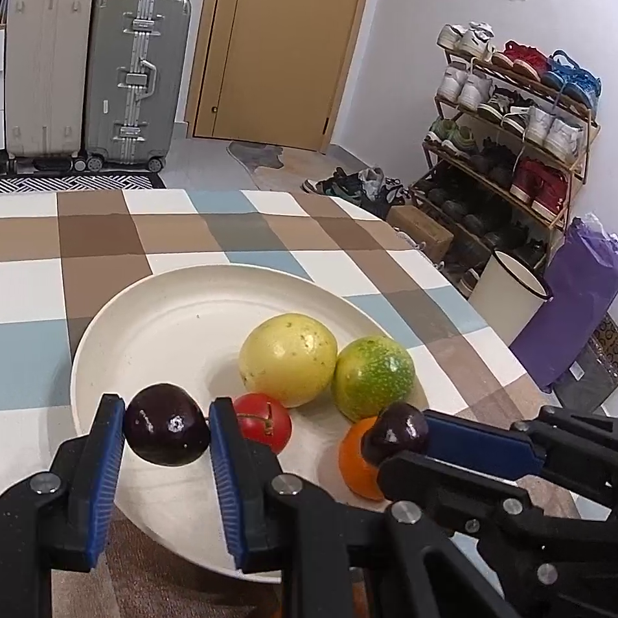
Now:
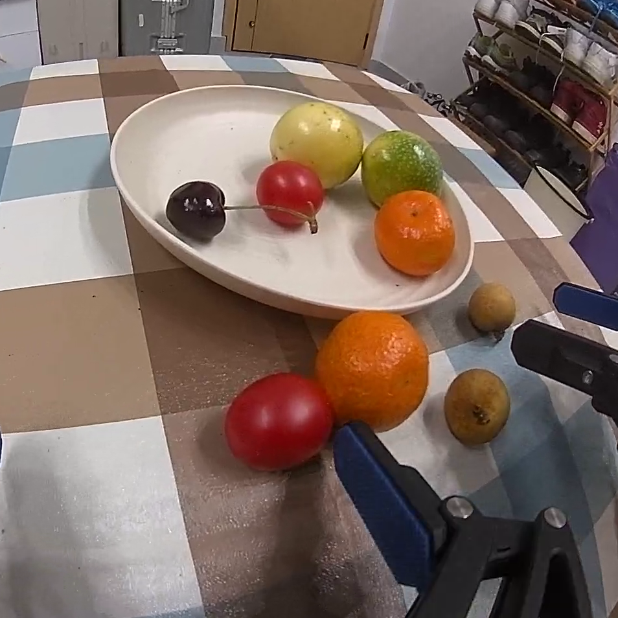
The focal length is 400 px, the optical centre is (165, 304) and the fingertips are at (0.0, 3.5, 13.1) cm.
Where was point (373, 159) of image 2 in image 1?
[347, 381]
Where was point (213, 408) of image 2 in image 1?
out of view
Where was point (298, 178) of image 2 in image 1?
[267, 418]
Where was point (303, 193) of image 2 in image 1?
[272, 432]
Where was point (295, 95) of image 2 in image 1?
[266, 271]
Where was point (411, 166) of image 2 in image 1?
[385, 389]
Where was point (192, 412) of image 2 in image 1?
out of view
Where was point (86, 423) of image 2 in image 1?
out of view
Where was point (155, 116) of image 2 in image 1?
[120, 312]
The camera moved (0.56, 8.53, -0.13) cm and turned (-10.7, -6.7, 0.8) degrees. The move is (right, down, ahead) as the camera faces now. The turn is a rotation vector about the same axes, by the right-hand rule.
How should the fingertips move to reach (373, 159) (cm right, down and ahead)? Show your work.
Match in image 1: (347, 381)
Lens distortion: too large to triangulate
Estimated depth ≈ 20.0 cm
Right of the camera ≈ 12.1 cm
Down from the camera ≈ -8.5 cm
Offset = (right, down, depth) − fingertips = (12.1, -8.5, 20.0) − (0.0, 3.5, 13.1) = (12.1, -12.0, 6.9) cm
Between the fingers? no
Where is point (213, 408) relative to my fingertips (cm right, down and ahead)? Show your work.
Match in image 1: out of view, so can't triangulate
Estimated depth ≈ 14.8 cm
Right of the camera ≈ 1.8 cm
Down from the camera ≈ 4.0 cm
Offset = (right, down, depth) − fingertips = (1.8, 4.0, 14.8) − (0.0, 3.5, 13.1) = (1.8, 0.5, 1.7) cm
Between the fingers? no
